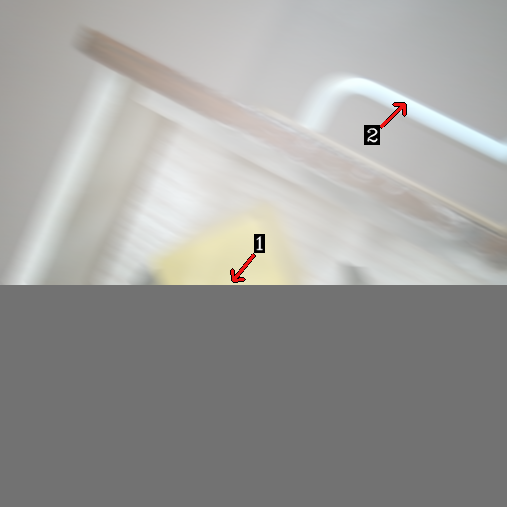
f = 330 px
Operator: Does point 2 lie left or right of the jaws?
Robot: right
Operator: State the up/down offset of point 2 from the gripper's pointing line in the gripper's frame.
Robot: up by 3.2 inches
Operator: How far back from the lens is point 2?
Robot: 5.4 inches
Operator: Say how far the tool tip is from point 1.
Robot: 1.6 inches
